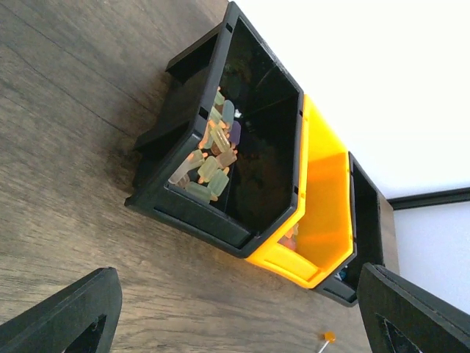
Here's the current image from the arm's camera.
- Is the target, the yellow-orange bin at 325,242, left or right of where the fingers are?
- right
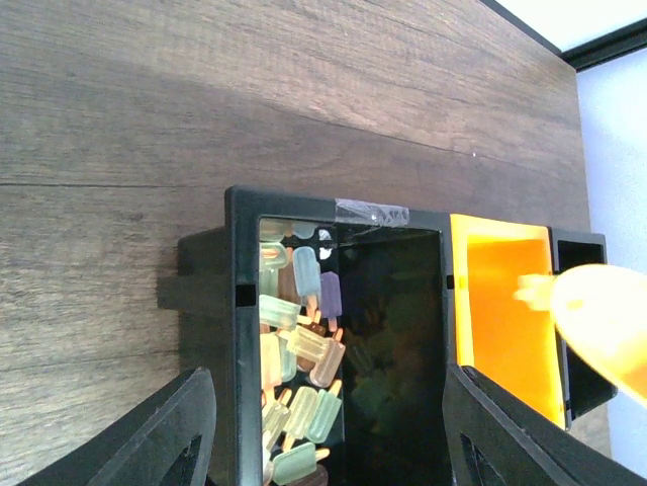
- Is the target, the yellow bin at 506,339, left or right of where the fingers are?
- right
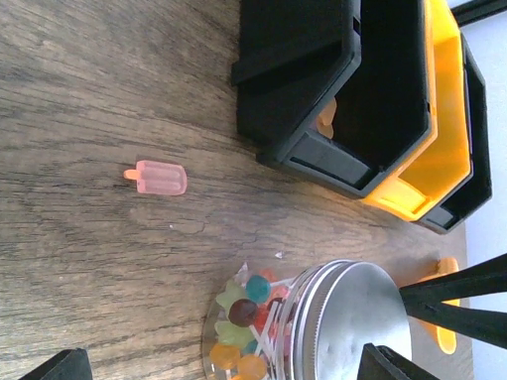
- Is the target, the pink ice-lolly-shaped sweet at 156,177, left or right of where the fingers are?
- left
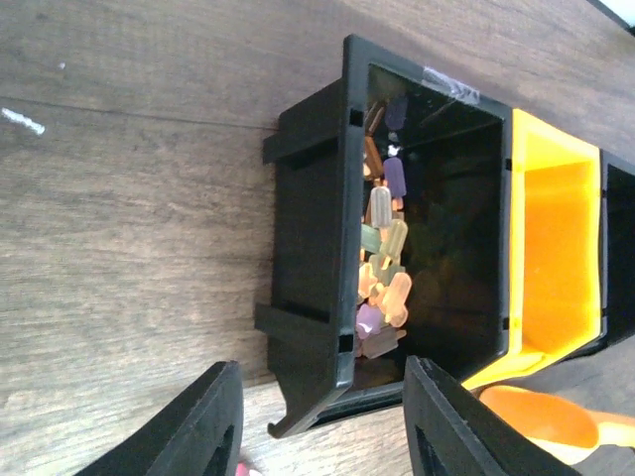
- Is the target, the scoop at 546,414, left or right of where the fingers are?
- right
